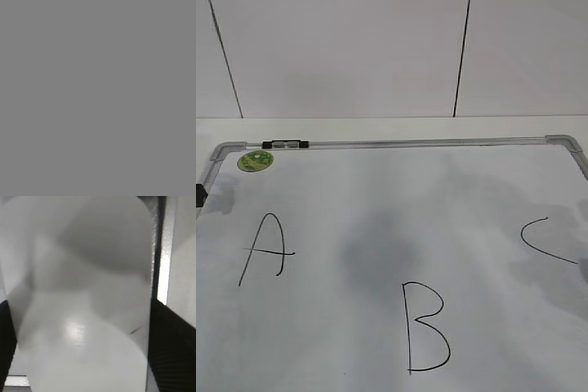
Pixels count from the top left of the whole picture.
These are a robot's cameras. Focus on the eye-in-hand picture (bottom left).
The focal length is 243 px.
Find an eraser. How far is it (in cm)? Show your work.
Location: (76, 287)
Edges: (9, 290), (151, 290)
Apparent size = 151 - 9 = 142 px
Real size ≈ 5.8 cm
Distance from the camera = focal length · real size / apparent size = 243 · 5.8 / 142 = 9.9 cm
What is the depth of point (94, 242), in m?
0.09
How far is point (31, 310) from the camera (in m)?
0.10
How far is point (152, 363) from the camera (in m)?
0.11
